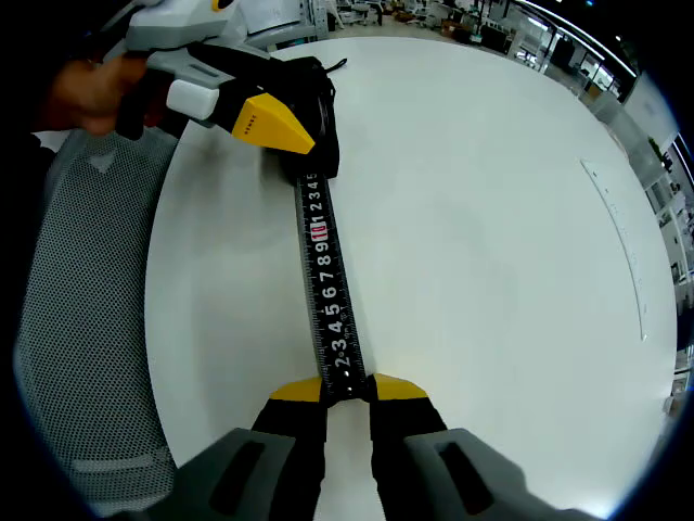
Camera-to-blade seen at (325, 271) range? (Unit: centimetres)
13.0 cm

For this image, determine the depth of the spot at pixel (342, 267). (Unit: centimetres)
13.1 cm

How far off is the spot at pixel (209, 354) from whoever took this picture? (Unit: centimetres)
13.1 cm

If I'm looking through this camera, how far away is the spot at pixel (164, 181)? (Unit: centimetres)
18.9 cm

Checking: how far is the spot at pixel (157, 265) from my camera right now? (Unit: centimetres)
15.5 cm

